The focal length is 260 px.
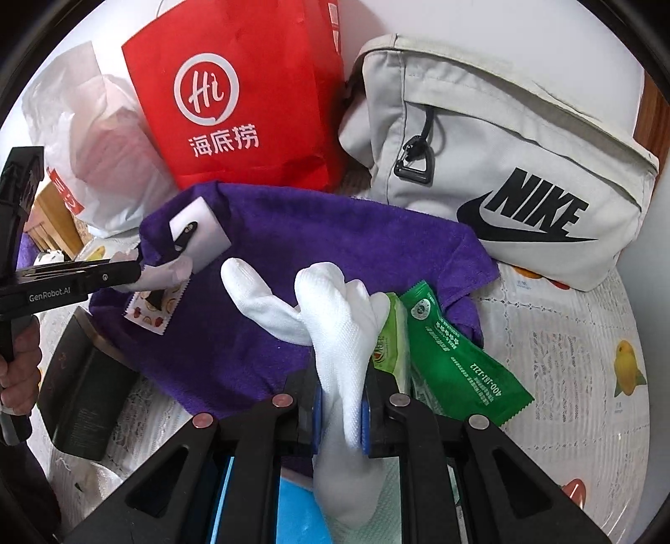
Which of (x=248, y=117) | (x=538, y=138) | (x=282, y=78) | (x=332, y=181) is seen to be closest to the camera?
(x=538, y=138)

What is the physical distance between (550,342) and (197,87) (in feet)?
1.349

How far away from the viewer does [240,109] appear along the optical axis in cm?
19.6

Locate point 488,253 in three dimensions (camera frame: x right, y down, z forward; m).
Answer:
(0.121, -0.025, 0.187)

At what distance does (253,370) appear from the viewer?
0.172 meters

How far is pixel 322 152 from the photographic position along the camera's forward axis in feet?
0.773

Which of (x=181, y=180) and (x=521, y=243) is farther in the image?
(x=181, y=180)

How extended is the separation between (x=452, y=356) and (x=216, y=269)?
8.51 inches

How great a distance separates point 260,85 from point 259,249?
0.162 meters

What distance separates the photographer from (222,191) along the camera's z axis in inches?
10.52

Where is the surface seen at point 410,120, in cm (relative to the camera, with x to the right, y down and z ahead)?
(5.6, -13.3, 17.3)

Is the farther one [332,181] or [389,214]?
[332,181]

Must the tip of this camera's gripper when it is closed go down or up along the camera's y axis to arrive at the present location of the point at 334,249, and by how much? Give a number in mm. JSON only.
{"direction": "up", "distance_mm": 69}

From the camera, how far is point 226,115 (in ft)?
0.659

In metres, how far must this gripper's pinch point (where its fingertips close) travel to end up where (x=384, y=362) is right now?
0.022

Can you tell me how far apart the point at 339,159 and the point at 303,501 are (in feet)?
0.991

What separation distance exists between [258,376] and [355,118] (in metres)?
0.244

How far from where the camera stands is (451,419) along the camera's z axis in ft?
0.227

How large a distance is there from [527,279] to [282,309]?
0.749 feet

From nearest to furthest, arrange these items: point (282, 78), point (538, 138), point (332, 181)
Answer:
point (538, 138)
point (282, 78)
point (332, 181)

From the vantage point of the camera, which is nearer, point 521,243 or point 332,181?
point 521,243

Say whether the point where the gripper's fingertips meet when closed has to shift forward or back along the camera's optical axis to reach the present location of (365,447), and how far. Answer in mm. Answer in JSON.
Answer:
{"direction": "back", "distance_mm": 61}

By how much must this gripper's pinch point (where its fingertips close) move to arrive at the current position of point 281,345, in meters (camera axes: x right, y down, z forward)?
(-0.045, 0.008, 0.053)

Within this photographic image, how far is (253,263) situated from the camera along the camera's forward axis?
23.3 cm

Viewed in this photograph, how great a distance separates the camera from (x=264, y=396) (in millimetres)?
159

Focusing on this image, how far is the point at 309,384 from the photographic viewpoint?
8.8 cm

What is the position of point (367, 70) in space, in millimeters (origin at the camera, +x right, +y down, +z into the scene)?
(22, -176, 157)
